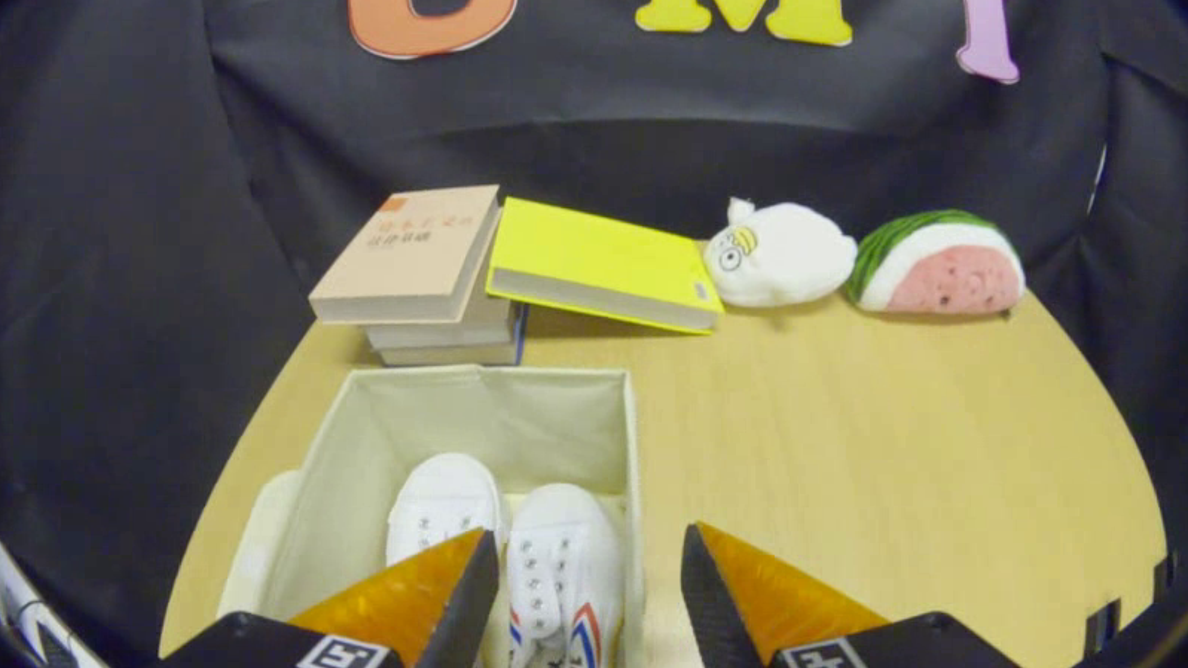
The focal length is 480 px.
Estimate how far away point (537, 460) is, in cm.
34.0
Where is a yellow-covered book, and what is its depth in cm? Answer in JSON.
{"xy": [588, 264], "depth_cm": 50.2}
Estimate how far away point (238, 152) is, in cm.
63.7
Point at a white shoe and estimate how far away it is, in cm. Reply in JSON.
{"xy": [448, 502], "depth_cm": 29.7}
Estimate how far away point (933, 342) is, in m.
0.504
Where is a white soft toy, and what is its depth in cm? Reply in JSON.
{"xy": [779, 259], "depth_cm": 52.0}
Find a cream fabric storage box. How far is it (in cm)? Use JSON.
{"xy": [541, 423], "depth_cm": 31.2}
